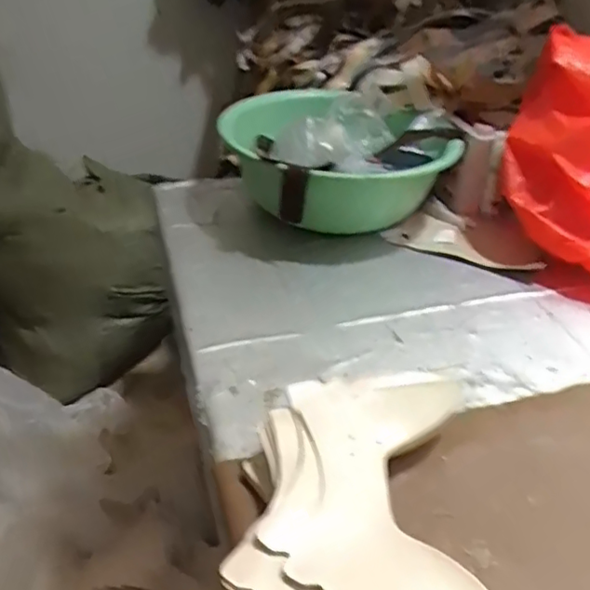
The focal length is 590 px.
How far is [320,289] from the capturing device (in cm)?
68.1

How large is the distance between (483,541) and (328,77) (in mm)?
753

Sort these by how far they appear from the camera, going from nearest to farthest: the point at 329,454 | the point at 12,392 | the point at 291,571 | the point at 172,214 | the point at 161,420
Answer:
the point at 291,571 → the point at 329,454 → the point at 172,214 → the point at 12,392 → the point at 161,420

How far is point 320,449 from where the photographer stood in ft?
1.435

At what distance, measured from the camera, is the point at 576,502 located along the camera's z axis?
46.7cm

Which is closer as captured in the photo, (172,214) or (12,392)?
(172,214)

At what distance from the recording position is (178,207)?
817 mm

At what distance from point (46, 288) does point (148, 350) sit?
0.322m

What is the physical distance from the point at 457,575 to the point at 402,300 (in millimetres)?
348

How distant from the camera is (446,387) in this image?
48.8 centimetres

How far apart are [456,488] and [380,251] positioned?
367 mm

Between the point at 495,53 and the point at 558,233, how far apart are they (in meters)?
0.454

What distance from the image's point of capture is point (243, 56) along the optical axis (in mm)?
1187

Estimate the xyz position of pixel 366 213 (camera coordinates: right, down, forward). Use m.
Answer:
(0.089, -0.102, 0.740)

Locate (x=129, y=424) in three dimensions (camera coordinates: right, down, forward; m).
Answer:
(-0.392, 0.308, 1.403)

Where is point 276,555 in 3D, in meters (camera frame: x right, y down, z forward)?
(-0.012, 0.167, 0.378)

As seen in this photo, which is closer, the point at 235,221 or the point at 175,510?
the point at 235,221

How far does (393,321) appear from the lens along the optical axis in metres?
0.652

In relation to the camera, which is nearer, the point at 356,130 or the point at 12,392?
the point at 356,130

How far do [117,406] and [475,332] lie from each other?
1008 millimetres

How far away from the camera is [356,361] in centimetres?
58.9

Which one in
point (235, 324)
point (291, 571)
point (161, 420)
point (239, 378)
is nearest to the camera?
point (291, 571)

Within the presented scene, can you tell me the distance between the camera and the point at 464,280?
720 mm
